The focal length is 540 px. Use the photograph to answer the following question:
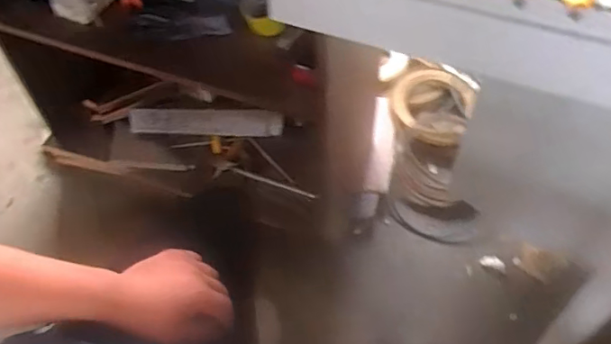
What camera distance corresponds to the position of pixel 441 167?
1500 mm

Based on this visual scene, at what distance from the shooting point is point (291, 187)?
138.8 centimetres

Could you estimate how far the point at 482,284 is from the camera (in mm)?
1281

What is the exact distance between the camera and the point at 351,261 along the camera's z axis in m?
1.365

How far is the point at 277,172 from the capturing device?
1404 millimetres

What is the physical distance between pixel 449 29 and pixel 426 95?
3.555 feet

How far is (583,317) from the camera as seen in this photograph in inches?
32.49

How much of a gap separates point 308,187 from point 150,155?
0.412 metres

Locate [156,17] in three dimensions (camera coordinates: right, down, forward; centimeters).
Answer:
(-30.7, -31.9, 112.1)

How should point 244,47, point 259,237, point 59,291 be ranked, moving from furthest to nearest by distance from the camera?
point 259,237
point 244,47
point 59,291

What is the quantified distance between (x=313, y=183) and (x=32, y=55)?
84.9cm

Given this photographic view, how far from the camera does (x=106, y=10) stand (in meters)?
1.157

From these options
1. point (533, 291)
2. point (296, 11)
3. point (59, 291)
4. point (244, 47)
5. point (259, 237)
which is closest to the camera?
point (59, 291)

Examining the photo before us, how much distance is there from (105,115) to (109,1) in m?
0.371

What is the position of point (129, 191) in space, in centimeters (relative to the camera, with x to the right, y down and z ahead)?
(-47.2, 5.2, 145.6)

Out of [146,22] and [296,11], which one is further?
[146,22]

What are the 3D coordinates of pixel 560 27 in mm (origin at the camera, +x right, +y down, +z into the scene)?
(236, -134, 504)

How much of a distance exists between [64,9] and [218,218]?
24.16 inches

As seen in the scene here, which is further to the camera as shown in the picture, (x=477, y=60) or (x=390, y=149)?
(x=390, y=149)

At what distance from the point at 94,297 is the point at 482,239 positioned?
3.310ft

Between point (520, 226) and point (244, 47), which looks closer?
point (244, 47)

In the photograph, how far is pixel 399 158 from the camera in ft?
4.865

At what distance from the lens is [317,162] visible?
1419 mm
